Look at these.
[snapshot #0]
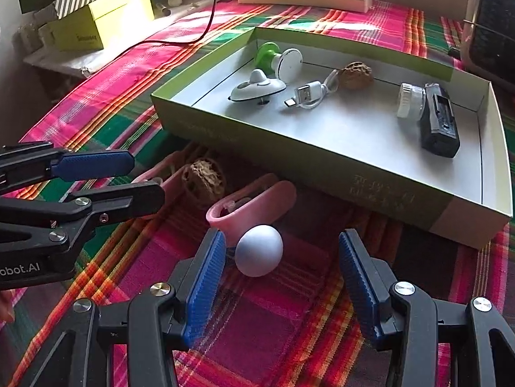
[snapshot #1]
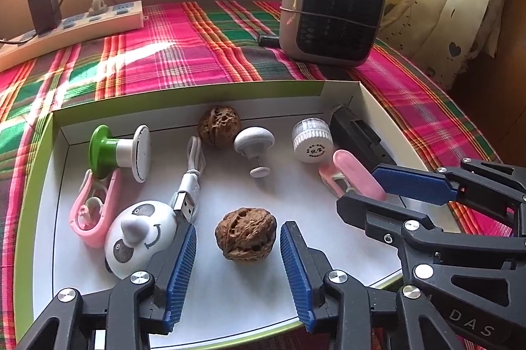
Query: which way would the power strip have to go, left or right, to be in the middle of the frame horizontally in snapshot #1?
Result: right
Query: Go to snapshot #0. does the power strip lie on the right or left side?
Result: right
